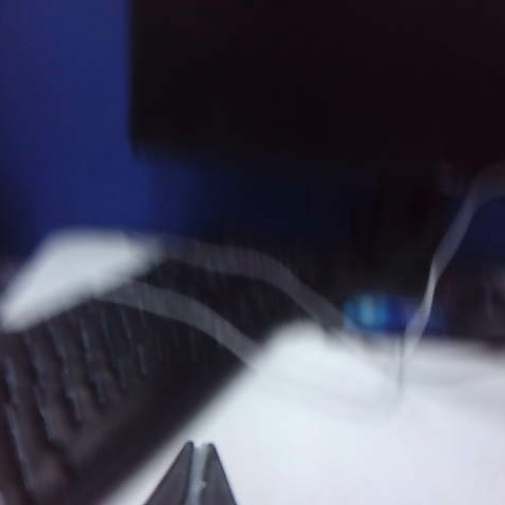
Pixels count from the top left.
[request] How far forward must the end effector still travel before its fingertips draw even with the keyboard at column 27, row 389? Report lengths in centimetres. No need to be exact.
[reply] 14 cm
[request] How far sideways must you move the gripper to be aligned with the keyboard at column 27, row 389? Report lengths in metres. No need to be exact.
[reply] left 0.12 m
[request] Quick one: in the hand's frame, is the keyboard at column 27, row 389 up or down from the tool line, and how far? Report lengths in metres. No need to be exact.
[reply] down 0.13 m
